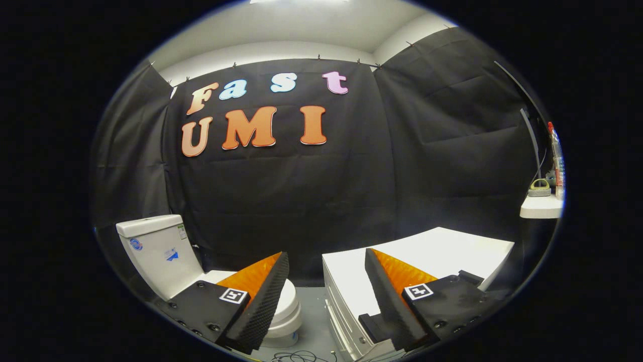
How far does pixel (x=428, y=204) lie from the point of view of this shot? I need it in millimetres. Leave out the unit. 921
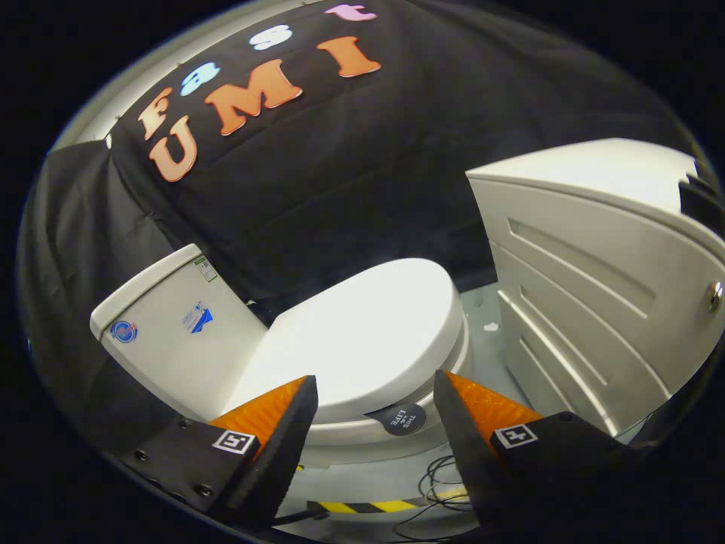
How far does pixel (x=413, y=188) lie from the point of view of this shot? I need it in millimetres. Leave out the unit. 974
